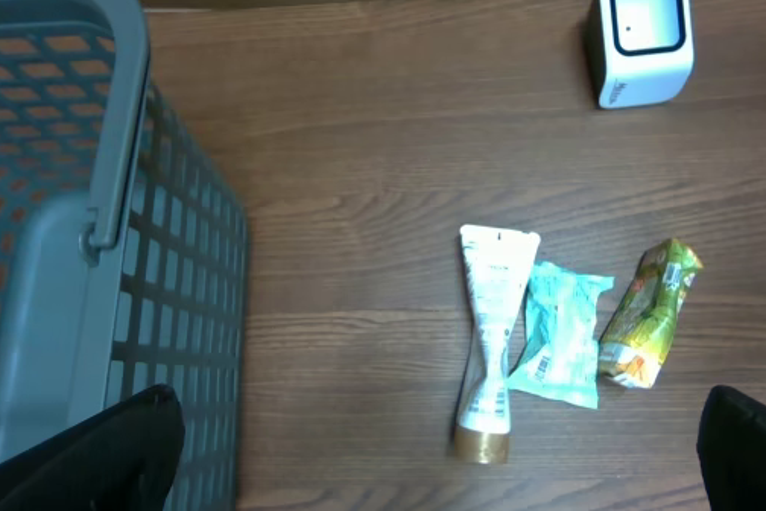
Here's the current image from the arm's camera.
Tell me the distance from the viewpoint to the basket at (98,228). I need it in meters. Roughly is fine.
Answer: About 0.23 meters from the camera.
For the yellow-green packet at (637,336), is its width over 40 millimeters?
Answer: yep
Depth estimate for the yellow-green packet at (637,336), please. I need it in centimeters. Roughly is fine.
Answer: Around 42 centimeters.
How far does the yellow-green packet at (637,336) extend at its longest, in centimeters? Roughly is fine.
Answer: Around 14 centimeters long.
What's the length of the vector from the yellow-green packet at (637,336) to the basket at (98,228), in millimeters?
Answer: Roughly 395 millimeters in a straight line.
